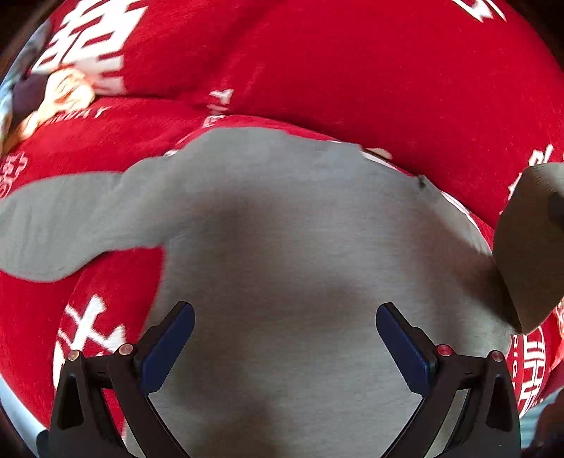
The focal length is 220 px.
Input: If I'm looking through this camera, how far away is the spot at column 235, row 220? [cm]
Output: Roughly 15.4 cm.
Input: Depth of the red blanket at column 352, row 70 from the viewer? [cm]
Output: It's about 18.4 cm away.
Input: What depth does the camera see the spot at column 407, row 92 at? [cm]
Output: It's roughly 18.3 cm from the lens.
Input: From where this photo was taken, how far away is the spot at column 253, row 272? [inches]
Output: The camera is 5.3 in from the spot at column 253, row 272.
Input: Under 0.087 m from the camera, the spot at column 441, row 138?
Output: nope
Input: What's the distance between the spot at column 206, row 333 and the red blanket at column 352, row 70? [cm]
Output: My estimate is 28.3 cm.
